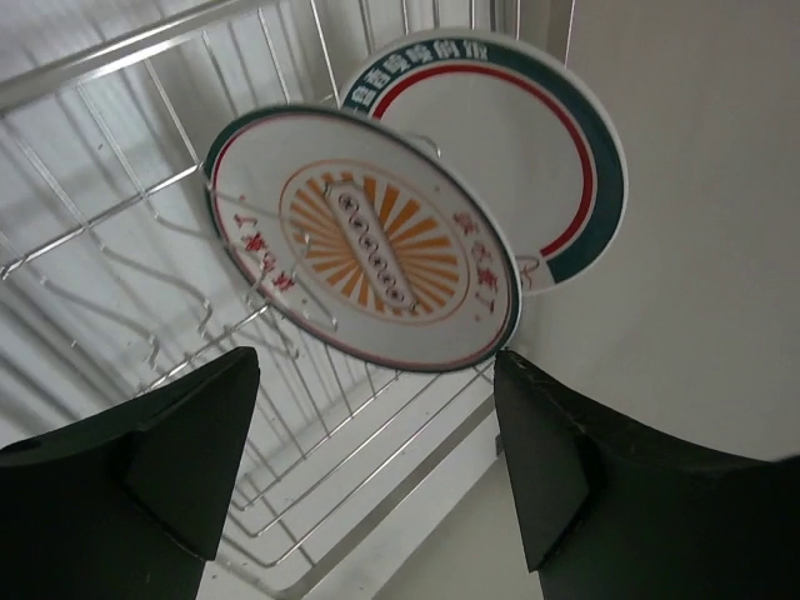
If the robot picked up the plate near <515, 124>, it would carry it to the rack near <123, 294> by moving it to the left in the frame.
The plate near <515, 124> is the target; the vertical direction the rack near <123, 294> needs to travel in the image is up.
